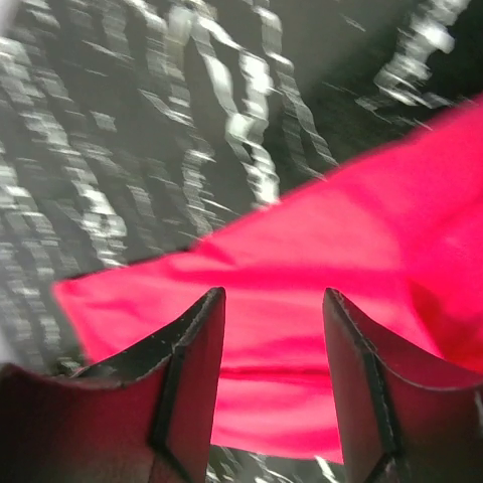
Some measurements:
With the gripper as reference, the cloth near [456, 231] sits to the right.
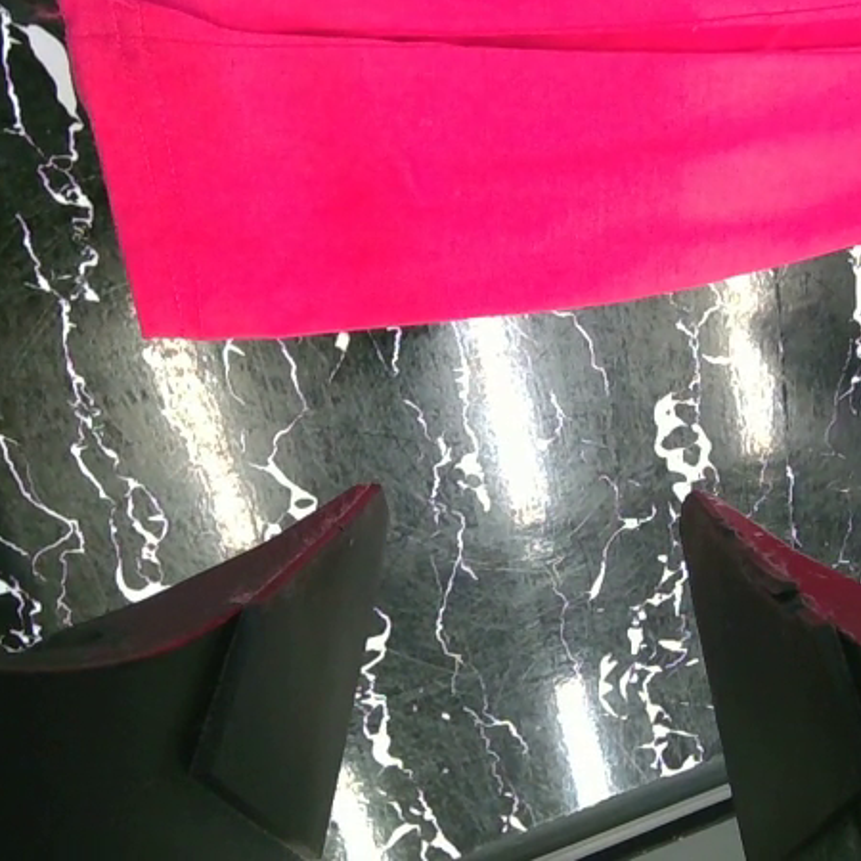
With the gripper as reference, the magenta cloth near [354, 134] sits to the left.
